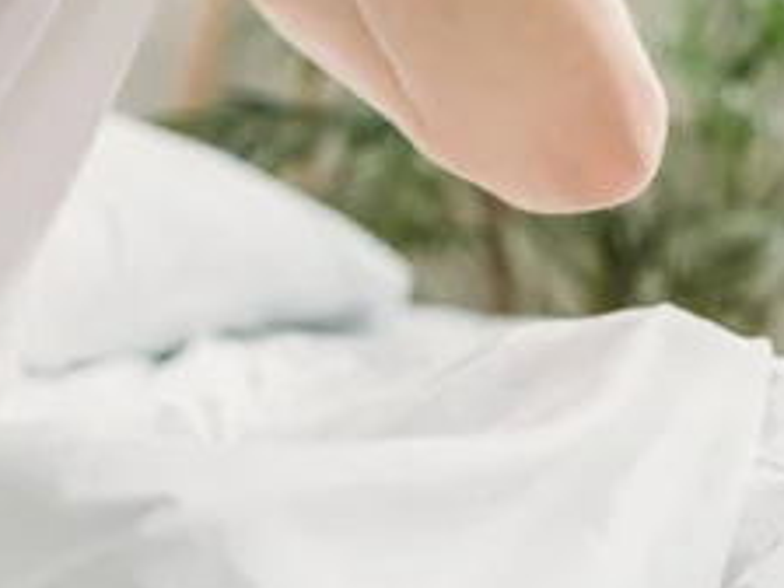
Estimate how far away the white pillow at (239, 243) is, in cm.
231.1
